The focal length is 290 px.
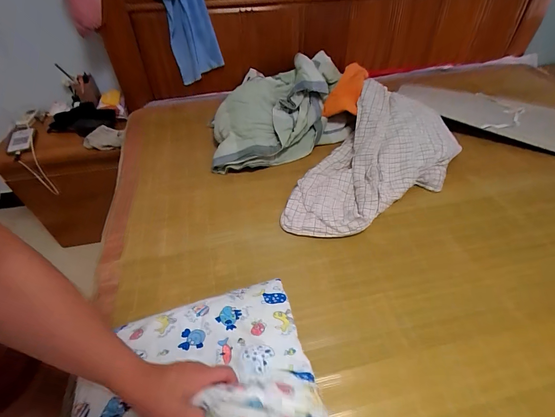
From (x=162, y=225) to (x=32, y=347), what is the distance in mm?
448

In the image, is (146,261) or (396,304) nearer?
(396,304)

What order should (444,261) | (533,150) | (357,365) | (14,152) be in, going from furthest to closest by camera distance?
(14,152) > (533,150) > (444,261) > (357,365)

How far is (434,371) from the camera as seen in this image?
484mm

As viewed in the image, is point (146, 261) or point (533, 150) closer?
point (146, 261)

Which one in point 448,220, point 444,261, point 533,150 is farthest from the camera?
point 533,150

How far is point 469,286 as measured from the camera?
1.921 feet

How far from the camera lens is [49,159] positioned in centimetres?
111.1

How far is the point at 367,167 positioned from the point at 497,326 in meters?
0.442

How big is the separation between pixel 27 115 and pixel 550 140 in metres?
1.898

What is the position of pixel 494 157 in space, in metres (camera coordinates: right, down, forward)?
(0.644, -0.152, 0.876)

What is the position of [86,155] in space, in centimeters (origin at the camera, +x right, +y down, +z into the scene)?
(-69.4, -19.4, 106.9)

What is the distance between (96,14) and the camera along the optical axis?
97.4 centimetres

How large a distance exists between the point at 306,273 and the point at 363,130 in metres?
0.486

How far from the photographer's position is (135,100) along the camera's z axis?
3.768ft

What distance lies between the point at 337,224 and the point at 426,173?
0.304 m

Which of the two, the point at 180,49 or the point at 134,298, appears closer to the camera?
the point at 134,298

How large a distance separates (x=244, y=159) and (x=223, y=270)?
0.333m

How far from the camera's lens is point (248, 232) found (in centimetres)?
71.3

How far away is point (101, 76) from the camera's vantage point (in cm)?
110.9

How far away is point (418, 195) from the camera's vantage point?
0.765 m

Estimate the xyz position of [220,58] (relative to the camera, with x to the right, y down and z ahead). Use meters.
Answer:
(-0.209, -0.550, 1.080)

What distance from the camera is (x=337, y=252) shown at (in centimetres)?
65.2
